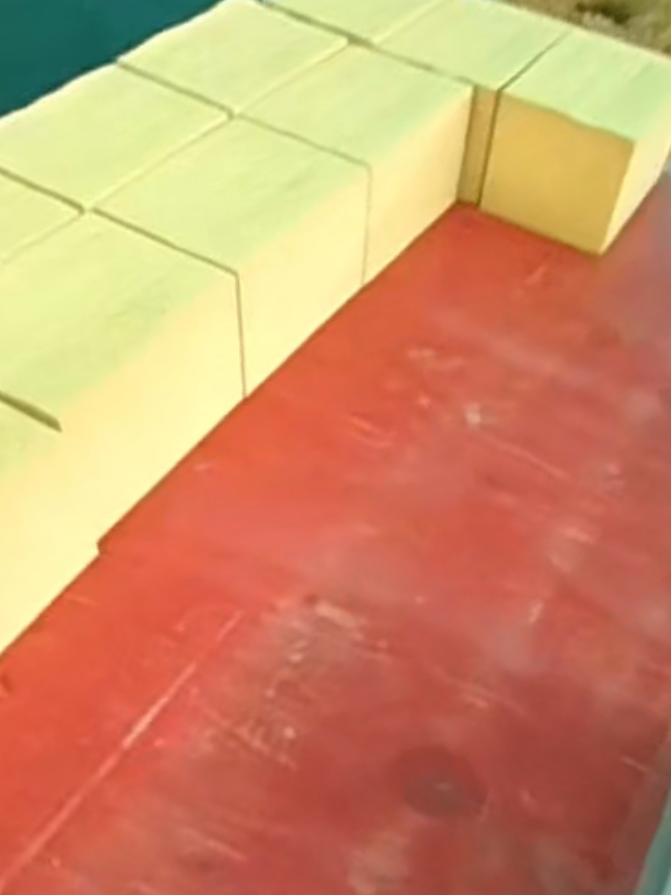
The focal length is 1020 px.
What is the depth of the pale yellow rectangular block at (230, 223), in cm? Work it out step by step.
Edge pixels: (188, 145), (328, 319)
Real size ≈ 15.9 cm
Size in pixels = √((328 - 188)² + (319 - 145)²) = 223 px
Distance from the camera = focal length × real size / size in pixels = 1020 × 15.9 / 223 = 72.7 cm
